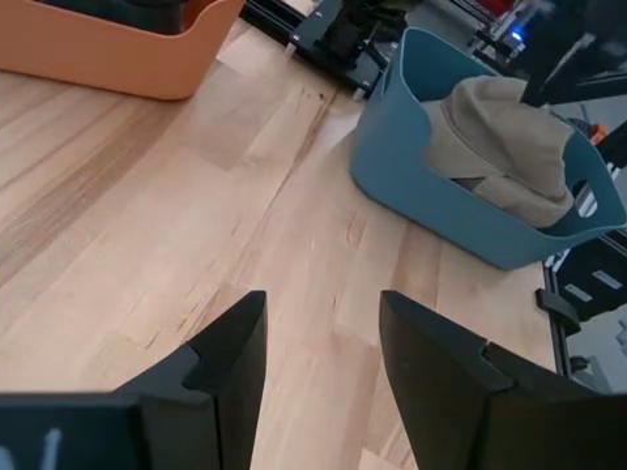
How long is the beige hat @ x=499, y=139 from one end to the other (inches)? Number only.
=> 5.5
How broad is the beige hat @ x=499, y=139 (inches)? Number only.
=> 3.7
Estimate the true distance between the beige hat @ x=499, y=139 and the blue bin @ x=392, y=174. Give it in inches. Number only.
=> 4.2
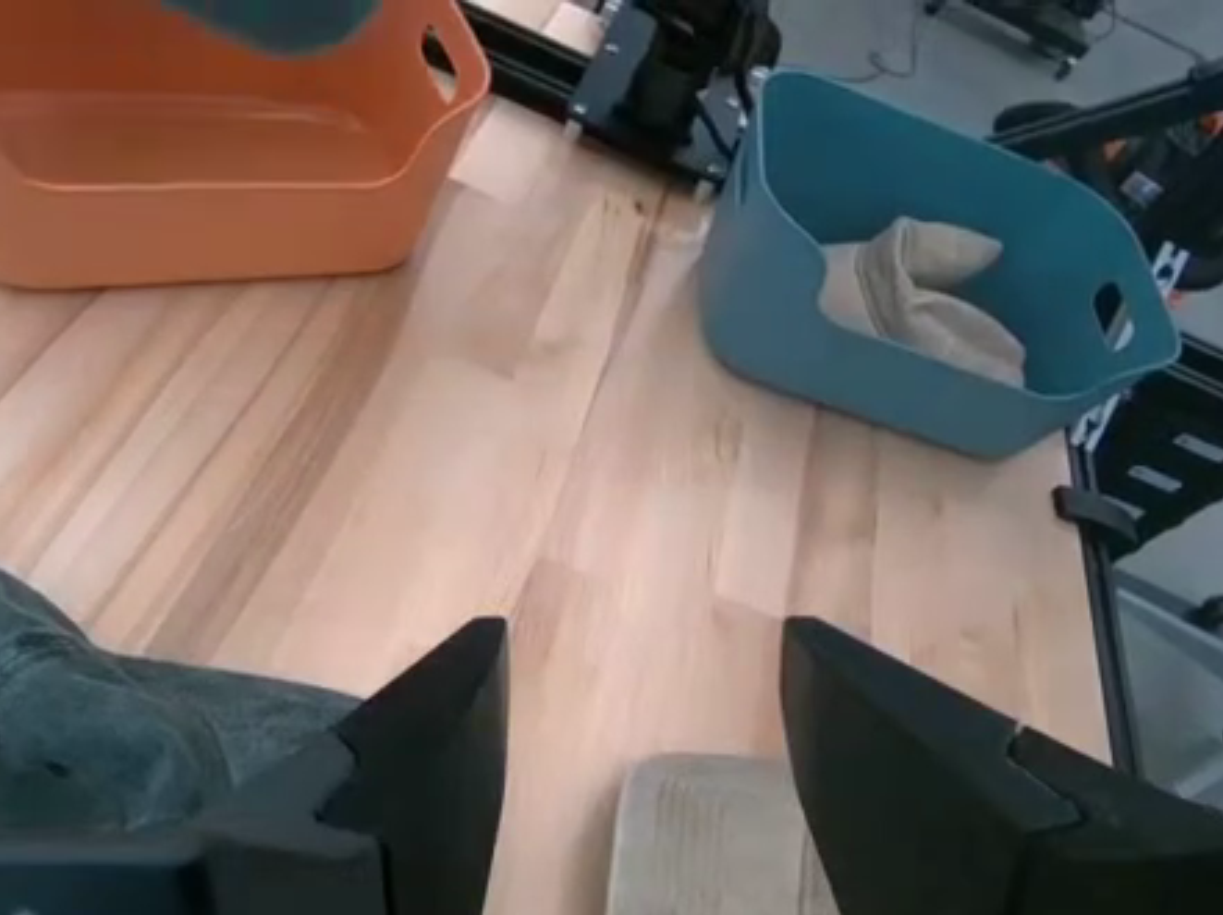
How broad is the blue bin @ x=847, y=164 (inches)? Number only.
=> 11.0
